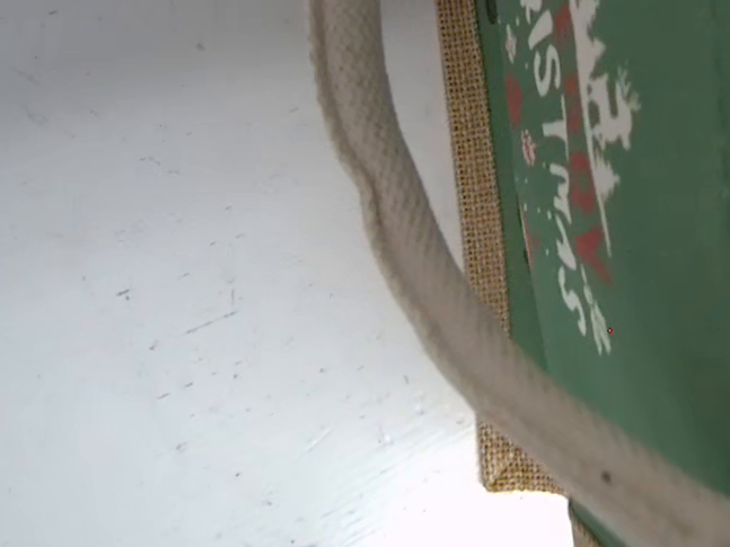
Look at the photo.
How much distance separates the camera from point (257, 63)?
280 mm.

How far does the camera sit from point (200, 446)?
295 mm.

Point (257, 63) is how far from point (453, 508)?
164 mm.

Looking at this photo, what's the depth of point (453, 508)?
297 mm.

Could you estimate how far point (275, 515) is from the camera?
297 mm.

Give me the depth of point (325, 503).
296 mm.

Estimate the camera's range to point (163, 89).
282 mm.

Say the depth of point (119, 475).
296 mm.

